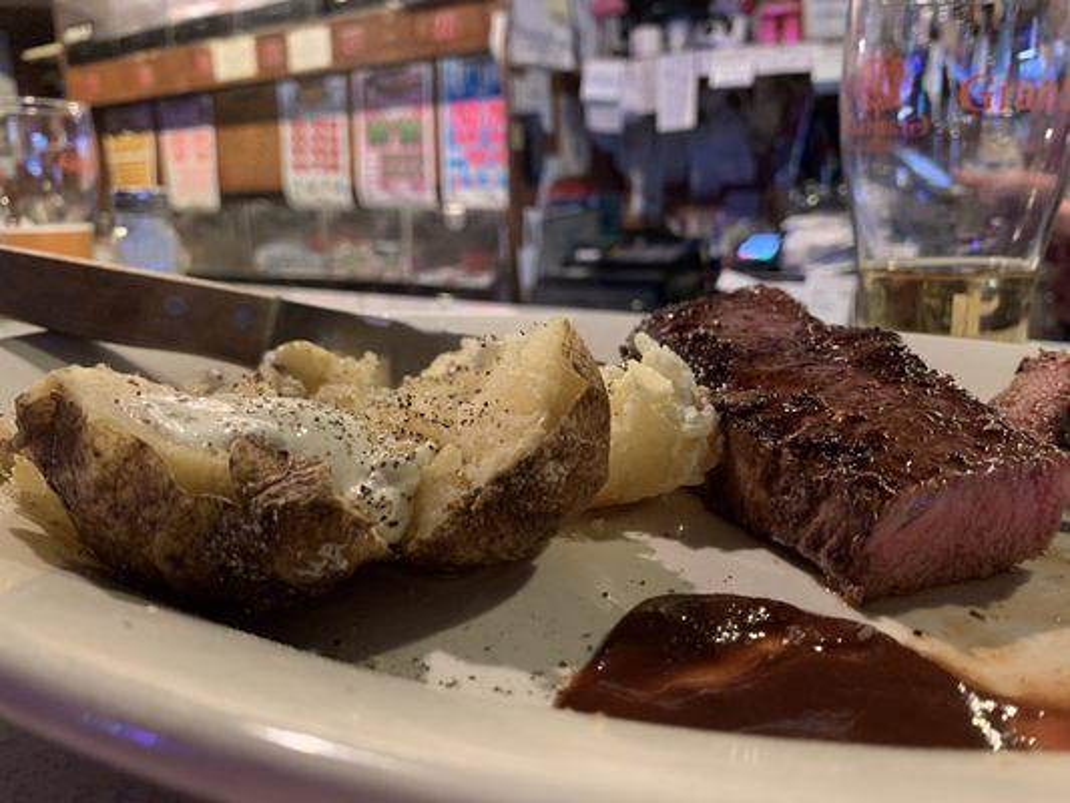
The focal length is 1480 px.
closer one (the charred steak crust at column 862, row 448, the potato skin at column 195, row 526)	potato skin
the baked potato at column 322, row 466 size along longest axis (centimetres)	11.7
